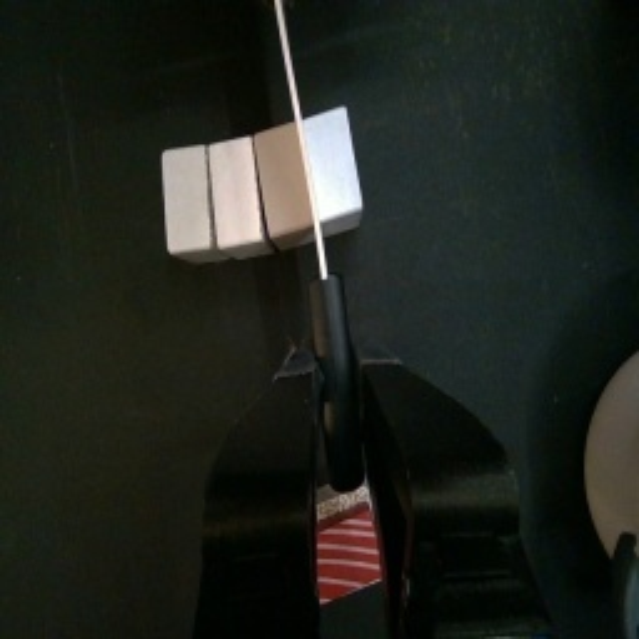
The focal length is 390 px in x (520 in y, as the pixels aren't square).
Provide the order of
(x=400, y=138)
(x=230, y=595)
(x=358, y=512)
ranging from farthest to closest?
(x=400, y=138) → (x=358, y=512) → (x=230, y=595)

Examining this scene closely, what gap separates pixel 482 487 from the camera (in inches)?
2.86

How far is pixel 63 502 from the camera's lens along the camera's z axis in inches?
8.23

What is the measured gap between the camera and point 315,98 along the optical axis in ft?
0.704

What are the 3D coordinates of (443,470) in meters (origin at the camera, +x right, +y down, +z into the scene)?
(0.023, 0.022, 0.074)

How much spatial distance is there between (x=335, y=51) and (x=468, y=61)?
0.073 metres

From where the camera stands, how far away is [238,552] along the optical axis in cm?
7.1

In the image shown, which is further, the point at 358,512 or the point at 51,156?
the point at 51,156

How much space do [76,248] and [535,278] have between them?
0.822 ft

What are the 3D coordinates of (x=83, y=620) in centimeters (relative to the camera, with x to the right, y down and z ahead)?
(-12.7, 12.1, 20.7)

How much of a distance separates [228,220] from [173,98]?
0.083 metres

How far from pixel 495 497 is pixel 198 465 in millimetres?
172

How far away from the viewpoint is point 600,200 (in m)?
0.211

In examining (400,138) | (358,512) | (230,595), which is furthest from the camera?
(400,138)

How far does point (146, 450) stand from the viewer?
21.0 centimetres

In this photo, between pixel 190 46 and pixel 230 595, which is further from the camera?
pixel 190 46

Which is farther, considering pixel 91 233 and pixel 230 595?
pixel 91 233

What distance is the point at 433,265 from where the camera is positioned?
211 mm

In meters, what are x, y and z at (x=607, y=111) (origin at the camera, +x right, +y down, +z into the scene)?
(0.157, -0.085, 0.213)

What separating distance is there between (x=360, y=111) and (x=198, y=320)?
0.123m

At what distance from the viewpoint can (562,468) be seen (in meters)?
0.207

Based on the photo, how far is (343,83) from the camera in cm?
21.5

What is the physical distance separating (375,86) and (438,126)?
38 mm
